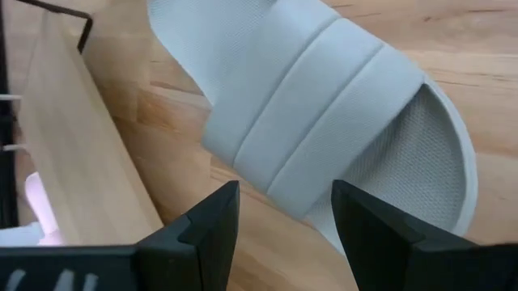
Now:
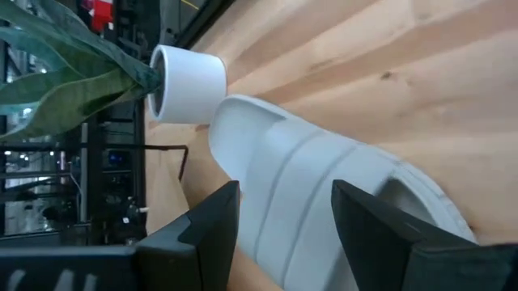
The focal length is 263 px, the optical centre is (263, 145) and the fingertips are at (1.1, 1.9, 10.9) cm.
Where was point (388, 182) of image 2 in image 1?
[419, 90]
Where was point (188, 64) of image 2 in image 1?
out of view
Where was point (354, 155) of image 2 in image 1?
[384, 55]
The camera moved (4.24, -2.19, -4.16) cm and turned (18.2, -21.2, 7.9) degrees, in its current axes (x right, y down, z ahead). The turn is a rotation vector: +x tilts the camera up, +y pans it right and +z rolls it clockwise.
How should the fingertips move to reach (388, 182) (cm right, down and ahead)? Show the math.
Match in image 1: (419, 90)
Lens distortion: small
Corrected for the turn = (419, 90) rotated by (-18.2, 21.2, -7.9) degrees = (579, 135)
Shift in x = 579 - 388 = 191 px
Pixels from centre = 579 - 263 = 316 px
Depth = (focal length * move right - pixels from centre * move ahead) / shift = (263 * 4.24 - 316 * (-4.16)) / 191 = (1115.12 - (-1314.56)) / 191 = 2429.68 / 191 = 12.7 cm
Right of the camera = (x - centre x) * depth / focal length = (388 - 263) * 12.7 / 263 = 6.0 cm
Down from the camera = (y - centre y) * depth / focal length = (182 - 145) * 12.7 / 263 = 1.8 cm
Offset = (right, down, depth) - fingertips = (6.0, 1.8, 12.7) - (1.1, 1.9, 10.9) = (4.9, -0.1, 1.8) cm
Is that point where the fingertips would close? no
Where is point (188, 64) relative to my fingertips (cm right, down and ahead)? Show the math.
Match in image 1: out of view, so can't triangulate
Estimated depth ~ 30.8 cm
Right of the camera ~ -8.9 cm
Down from the camera ~ -9.6 cm
Offset = (right, down, depth) - fingertips = (-8.9, -9.6, 30.8) - (1.1, 1.9, 10.9) = (-10.0, -11.5, 19.9) cm
Is that point where the fingertips would close? no
